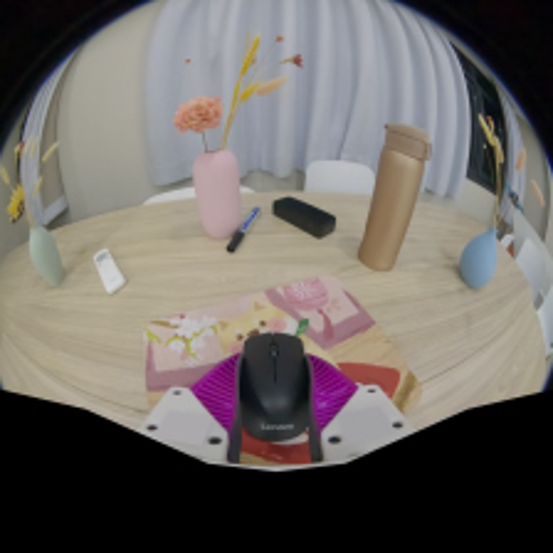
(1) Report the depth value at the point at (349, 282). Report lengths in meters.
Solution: Approximately 0.287 meters.
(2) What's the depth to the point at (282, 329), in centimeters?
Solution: 22.6 centimeters or so.
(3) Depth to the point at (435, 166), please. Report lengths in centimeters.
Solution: Roughly 83.7 centimeters from the viewpoint.
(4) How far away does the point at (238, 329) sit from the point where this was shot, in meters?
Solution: Approximately 0.224 meters.
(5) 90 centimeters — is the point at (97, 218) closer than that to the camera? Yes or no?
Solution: Yes
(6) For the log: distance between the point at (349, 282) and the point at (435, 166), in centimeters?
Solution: Best guess: 115.1 centimeters.
